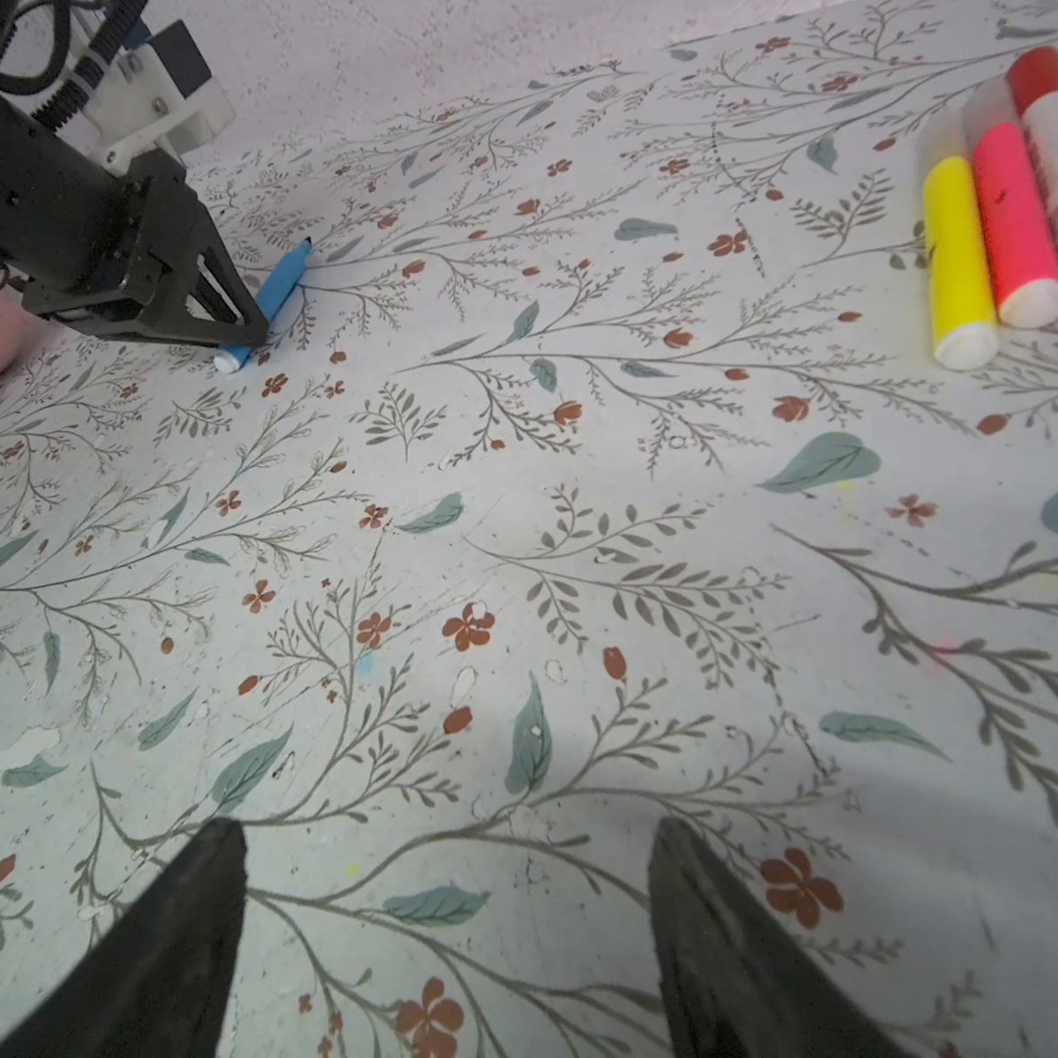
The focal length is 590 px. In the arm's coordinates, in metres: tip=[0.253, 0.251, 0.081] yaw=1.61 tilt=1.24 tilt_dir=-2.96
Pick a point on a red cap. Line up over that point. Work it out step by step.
Red cap: at (1039, 71)
Going straight down, the gripper lands at: (548, 928)
Offset right in the picture: about 0.237 m
Offset up in the picture: about 0.253 m
Picture right, in the arm's axes = (cos(yaw), sin(yaw)) = (cos(1.61), sin(1.61)) = (-0.039, 0.999)
Picture up, in the arm's axes = (-sin(yaw), cos(yaw)) = (-0.999, -0.039)
Move = offset right * picture right + offset up * picture up = 0.237 * (-0.039, 0.999) + 0.253 * (-0.999, -0.039) = (-0.262, 0.227) m
Target = tip + move = (0.253, 0.251) + (-0.262, 0.227) = (-0.009, 0.478) m
Distance to move = sqrt((-0.262)^2 + 0.227^2) = 0.347 m
Lined up to begin with (within 0.02 m)? 0.347 >= 0.02, so no
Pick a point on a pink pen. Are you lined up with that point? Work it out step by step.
Pink pen: at (1032, 299)
Going straight down, the gripper lands at: (548, 928)
Offset right in the picture: about 0.174 m
Offset up in the picture: about 0.140 m
Picture right, in the arm's axes = (cos(yaw), sin(yaw)) = (cos(1.61), sin(1.61)) = (-0.039, 0.999)
Picture up, in the arm's axes = (-sin(yaw), cos(yaw)) = (-0.999, -0.039)
Move = offset right * picture right + offset up * picture up = 0.174 * (-0.039, 0.999) + 0.140 * (-0.999, -0.039) = (-0.147, 0.168) m
Target = tip + move = (0.253, 0.251) + (-0.147, 0.168) = (0.106, 0.419) m
Distance to move = sqrt((-0.147)^2 + 0.168^2) = 0.223 m
Lined up (within 0.02 m)? 0.223 >= 0.02, so no
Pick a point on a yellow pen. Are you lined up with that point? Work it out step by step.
Yellow pen: at (962, 299)
Going straight down, the gripper lands at: (548, 928)
Offset right in the picture: about 0.157 m
Offset up in the picture: about 0.145 m
Picture right, in the arm's axes = (cos(yaw), sin(yaw)) = (cos(1.61), sin(1.61)) = (-0.039, 0.999)
Picture up, in the arm's axes = (-sin(yaw), cos(yaw)) = (-0.999, -0.039)
Move = offset right * picture right + offset up * picture up = 0.157 * (-0.039, 0.999) + 0.145 * (-0.999, -0.039) = (-0.151, 0.151) m
Target = tip + move = (0.253, 0.251) + (-0.151, 0.151) = (0.102, 0.402) m
Distance to move = sqrt((-0.151)^2 + 0.151^2) = 0.214 m
Lined up (within 0.02 m)? 0.214 >= 0.02, so no
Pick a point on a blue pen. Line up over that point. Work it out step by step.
Blue pen: at (274, 292)
Going straight down, the gripper lands at: (548, 928)
Offset right in the picture: about -0.131 m
Offset up in the picture: about 0.326 m
Picture right, in the arm's axes = (cos(yaw), sin(yaw)) = (cos(1.61), sin(1.61)) = (-0.039, 0.999)
Picture up, in the arm's axes = (-sin(yaw), cos(yaw)) = (-0.999, -0.039)
Move = offset right * picture right + offset up * picture up = -0.131 * (-0.039, 0.999) + 0.326 * (-0.999, -0.039) = (-0.321, -0.144) m
Target = tip + move = (0.253, 0.251) + (-0.321, -0.144) = (-0.068, 0.107) m
Distance to move = sqrt((-0.321)^2 + (-0.144)^2) = 0.352 m
Lined up to begin with (within 0.02 m)? 0.352 >= 0.02, so no
